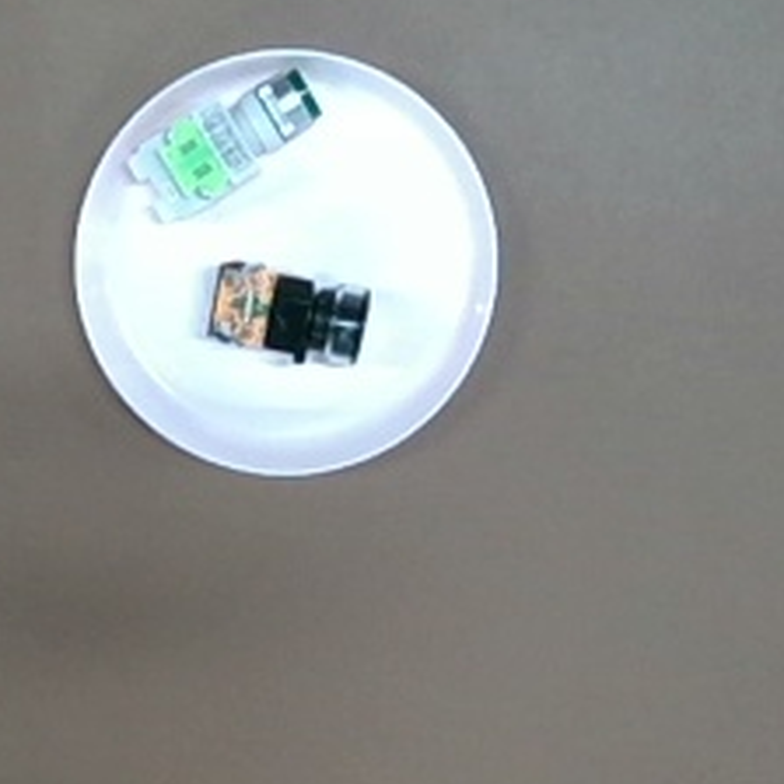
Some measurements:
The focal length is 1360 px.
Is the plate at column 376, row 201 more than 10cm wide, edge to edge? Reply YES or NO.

YES.

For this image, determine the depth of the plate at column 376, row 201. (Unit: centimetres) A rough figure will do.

About 60cm from the camera.

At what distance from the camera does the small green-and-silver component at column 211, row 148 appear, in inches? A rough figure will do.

About 23in from the camera.

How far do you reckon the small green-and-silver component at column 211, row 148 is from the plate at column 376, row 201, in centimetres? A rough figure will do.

Straight line: 8cm.

